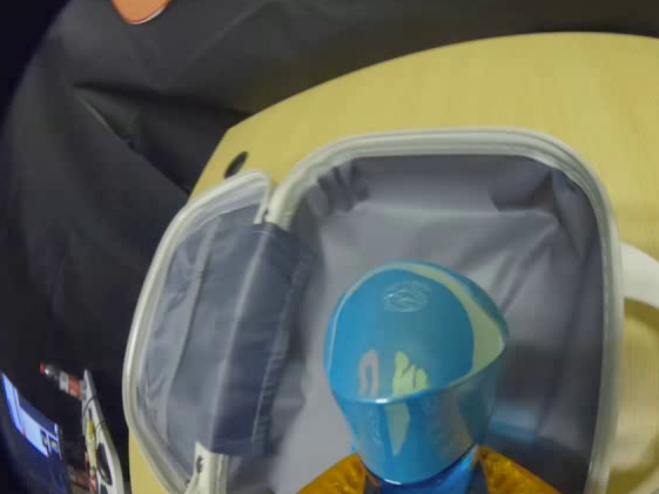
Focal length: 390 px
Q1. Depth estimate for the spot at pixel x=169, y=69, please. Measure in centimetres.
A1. Approx. 54.1 centimetres

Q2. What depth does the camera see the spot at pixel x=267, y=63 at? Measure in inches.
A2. Approx. 23.1 inches

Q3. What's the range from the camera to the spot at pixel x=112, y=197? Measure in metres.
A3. Approx. 0.689 metres

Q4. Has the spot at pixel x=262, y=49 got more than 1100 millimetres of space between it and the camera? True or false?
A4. False

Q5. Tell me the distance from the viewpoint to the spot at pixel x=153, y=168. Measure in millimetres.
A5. Approx. 678 millimetres

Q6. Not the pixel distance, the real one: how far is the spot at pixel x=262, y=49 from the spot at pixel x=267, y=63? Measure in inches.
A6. Approx. 1.3 inches

